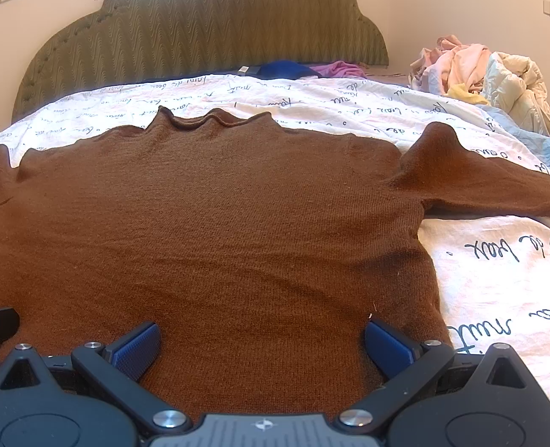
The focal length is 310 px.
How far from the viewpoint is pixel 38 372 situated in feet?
0.19

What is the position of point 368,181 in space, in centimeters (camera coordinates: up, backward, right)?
(3.5, -25.4, 7.7)

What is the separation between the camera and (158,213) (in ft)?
0.72

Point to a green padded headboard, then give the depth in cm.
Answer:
[204,30], 111.8 cm

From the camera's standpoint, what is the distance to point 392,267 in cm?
16.8

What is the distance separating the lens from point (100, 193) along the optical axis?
24.4 centimetres

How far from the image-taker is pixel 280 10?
128.9 cm

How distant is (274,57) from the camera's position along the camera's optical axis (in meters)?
1.39

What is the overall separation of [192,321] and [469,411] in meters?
0.12

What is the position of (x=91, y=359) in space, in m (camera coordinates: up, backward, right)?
(-0.037, -0.072, -0.051)

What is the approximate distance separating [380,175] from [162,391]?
9.29 inches

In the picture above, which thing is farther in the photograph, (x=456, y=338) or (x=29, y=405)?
(x=456, y=338)

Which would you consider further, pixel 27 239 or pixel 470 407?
pixel 27 239

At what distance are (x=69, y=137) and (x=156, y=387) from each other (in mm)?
435

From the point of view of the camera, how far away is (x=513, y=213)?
20.6 cm

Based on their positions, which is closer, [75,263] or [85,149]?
[75,263]

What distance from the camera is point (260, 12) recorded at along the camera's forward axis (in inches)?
48.39

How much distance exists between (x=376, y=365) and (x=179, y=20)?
4.338 ft
